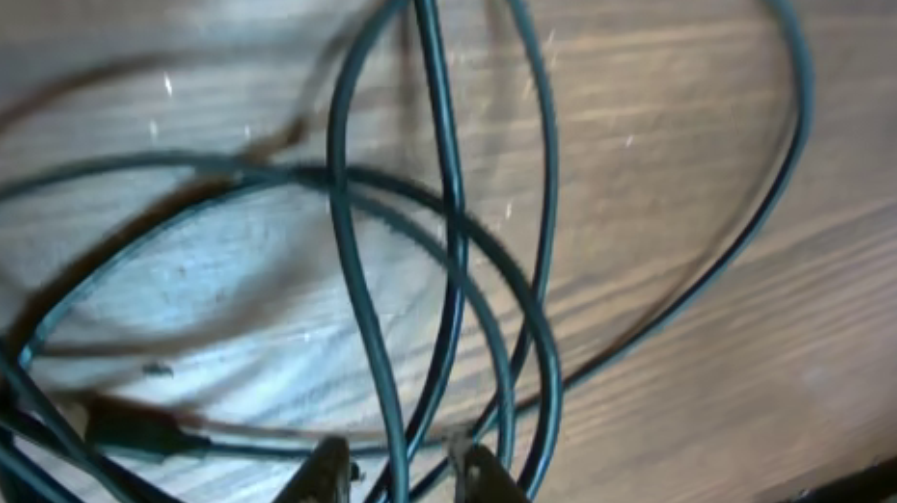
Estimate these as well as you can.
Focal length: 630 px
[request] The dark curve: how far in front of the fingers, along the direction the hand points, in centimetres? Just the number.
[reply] 4.9
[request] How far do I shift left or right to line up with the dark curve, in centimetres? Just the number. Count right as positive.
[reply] -10.0
